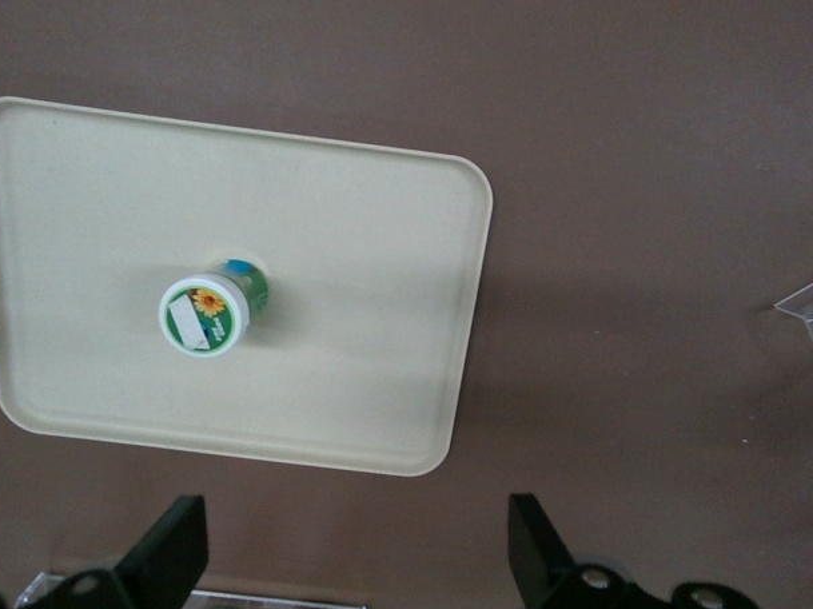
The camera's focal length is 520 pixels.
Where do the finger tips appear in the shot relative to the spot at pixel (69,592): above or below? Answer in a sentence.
The finger tips appear above the spot at pixel (69,592) in the shot.
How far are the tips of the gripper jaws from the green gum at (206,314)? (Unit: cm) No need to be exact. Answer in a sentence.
The gap between the jaw tips and the green gum at (206,314) is about 21cm.
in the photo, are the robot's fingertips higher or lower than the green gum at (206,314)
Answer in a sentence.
The robot's fingertips are lower in the photo.
